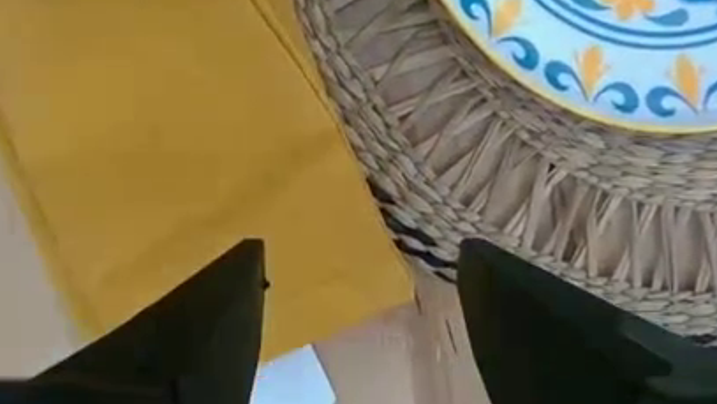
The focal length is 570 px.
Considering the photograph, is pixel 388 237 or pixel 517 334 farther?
pixel 388 237

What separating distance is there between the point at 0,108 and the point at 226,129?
0.273ft

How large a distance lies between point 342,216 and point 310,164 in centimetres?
2.3

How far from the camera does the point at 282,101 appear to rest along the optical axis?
199 millimetres

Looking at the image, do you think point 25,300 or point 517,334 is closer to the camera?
point 517,334

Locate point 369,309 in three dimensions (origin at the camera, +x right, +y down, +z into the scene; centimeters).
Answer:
(0.3, 4.2, 22.8)

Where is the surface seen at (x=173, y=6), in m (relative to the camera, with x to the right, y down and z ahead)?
(-0.065, -0.068, 0.190)

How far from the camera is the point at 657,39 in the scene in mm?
211

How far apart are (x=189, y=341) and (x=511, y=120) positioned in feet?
0.592

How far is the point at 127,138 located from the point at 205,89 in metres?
0.033

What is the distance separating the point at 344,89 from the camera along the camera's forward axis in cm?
21.0

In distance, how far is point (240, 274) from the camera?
0.282 ft

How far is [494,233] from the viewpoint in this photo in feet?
0.751

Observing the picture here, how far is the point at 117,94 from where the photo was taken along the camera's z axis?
0.194 metres

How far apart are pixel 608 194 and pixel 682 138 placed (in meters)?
0.035

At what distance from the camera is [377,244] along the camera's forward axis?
222 mm

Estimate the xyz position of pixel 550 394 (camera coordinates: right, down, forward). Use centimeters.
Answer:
(2.5, 2.5, 7.8)

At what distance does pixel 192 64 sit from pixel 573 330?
16.1 centimetres

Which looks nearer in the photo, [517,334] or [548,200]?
[517,334]

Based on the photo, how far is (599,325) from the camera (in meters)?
0.074

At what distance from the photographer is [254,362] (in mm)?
95
